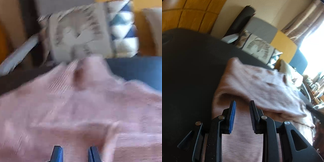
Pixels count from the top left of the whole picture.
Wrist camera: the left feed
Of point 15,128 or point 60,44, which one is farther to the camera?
point 60,44

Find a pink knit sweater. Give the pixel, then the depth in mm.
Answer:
[52, 114], 232 mm

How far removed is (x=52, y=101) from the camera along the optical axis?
259 mm

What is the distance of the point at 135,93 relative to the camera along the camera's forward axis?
22.2 centimetres

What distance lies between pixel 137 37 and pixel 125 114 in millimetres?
620

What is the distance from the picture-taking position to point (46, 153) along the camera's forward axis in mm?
174

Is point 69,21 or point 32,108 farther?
point 69,21

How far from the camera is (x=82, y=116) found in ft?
0.699

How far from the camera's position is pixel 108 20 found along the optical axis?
682mm

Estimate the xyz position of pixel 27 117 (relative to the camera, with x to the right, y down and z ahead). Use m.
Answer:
(-0.089, 0.058, 0.242)

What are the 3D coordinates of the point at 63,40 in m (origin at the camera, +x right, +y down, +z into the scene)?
(-0.088, -0.209, 0.771)

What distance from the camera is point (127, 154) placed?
0.481 feet

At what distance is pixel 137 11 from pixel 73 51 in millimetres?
391

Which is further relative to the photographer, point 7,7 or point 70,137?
point 7,7

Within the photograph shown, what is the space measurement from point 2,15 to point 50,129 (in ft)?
4.542

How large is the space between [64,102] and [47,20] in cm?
68.5

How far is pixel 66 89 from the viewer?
11.00 inches

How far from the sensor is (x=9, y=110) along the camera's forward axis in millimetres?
272
